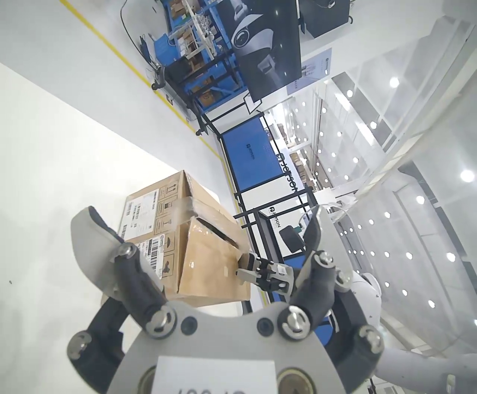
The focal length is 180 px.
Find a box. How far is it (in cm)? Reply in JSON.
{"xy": [188, 237], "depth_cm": 29.3}
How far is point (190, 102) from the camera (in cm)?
271.6
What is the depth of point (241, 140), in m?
3.915
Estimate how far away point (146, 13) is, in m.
2.860
